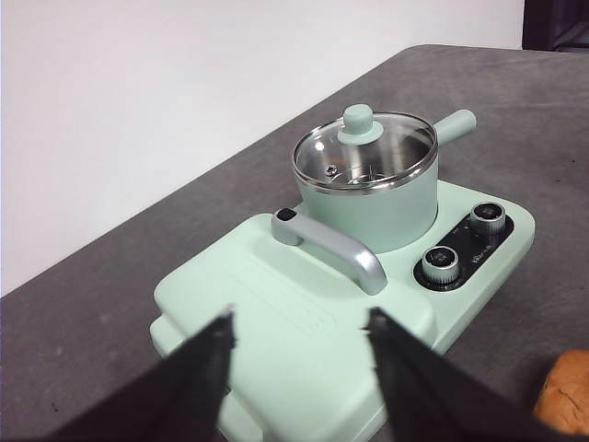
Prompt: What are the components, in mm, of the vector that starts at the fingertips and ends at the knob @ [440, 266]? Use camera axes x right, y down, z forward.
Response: (130, 13, 272)

